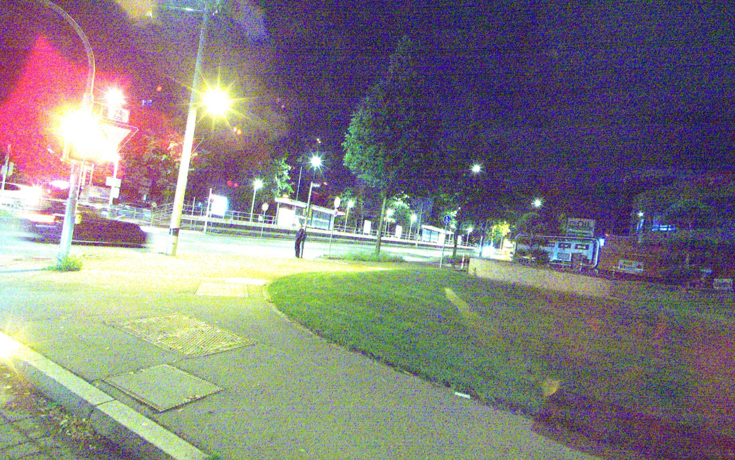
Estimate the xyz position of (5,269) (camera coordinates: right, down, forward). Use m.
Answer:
(-7.31, 0.77, 7.92)

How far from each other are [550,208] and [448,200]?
105 ft

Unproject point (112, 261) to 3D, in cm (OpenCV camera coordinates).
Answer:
(-688, 82, 1053)

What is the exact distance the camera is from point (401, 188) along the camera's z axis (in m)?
23.9

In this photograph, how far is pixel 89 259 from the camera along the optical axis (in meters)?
10.8

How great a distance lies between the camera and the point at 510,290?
6890 millimetres

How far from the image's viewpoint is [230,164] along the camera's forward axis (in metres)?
63.2

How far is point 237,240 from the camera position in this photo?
26812mm

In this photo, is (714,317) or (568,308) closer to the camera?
(568,308)

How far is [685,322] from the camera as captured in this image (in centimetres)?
608

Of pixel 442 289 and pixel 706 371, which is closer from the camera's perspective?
pixel 706 371

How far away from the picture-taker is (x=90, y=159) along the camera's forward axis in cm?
858

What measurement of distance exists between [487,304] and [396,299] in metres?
1.50

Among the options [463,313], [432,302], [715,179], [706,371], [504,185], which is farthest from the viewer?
[715,179]

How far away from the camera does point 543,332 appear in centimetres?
534

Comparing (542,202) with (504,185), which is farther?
(542,202)

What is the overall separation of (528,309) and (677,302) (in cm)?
514

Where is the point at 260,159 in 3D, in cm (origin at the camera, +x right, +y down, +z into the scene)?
(-1533, -968, 5603)

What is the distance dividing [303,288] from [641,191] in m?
62.5

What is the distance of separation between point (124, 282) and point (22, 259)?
4275mm

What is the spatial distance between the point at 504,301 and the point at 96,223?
14.5 meters

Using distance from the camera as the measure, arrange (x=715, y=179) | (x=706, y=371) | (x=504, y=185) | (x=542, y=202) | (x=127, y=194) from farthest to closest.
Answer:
(x=127, y=194) → (x=542, y=202) → (x=715, y=179) → (x=504, y=185) → (x=706, y=371)

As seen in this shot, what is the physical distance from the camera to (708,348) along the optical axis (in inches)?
201
